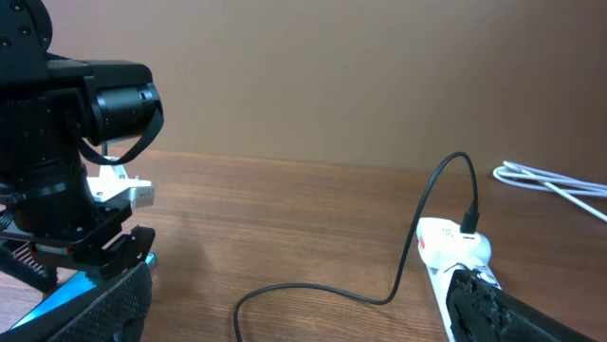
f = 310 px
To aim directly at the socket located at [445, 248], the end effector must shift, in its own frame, down.
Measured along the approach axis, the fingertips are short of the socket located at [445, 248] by 19.3 cm.
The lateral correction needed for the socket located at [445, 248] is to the right.
